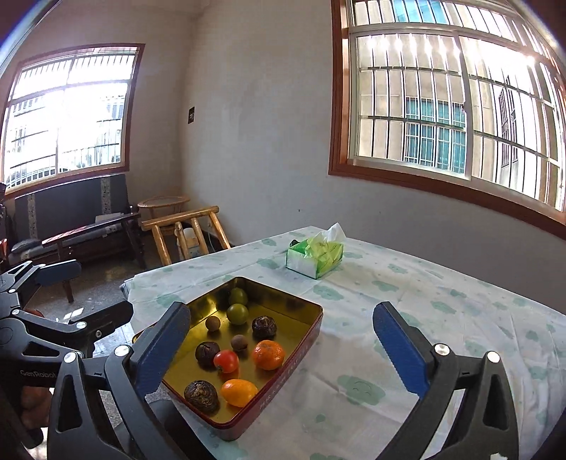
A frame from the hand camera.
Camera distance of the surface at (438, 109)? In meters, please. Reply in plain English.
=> The z-distance from the camera to the surface at (438, 109) is 0.815 meters.
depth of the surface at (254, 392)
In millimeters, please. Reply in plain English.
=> Relative to the camera, the surface at (254, 392) sits at a depth of 196 millimeters.
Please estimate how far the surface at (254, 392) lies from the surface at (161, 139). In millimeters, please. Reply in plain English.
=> Straight-line distance, the surface at (254, 392) to the surface at (161, 139): 2943 millimeters.
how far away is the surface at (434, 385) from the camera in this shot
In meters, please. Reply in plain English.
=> The camera is separated from the surface at (434, 385) by 0.045 meters.
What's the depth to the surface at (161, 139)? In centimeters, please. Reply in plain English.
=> Measured from the camera, the surface at (161, 139) is 226.0 centimeters away.
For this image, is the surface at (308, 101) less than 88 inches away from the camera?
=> yes
